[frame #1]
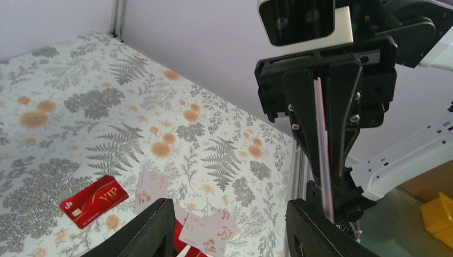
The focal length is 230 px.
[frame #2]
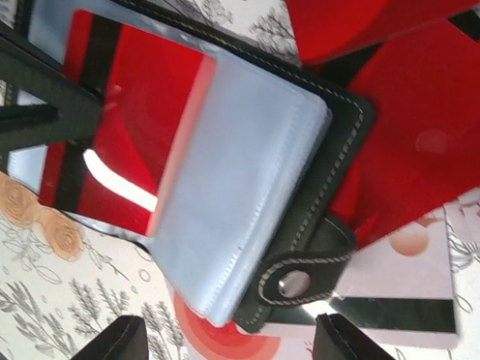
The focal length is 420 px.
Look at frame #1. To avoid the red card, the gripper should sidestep right.
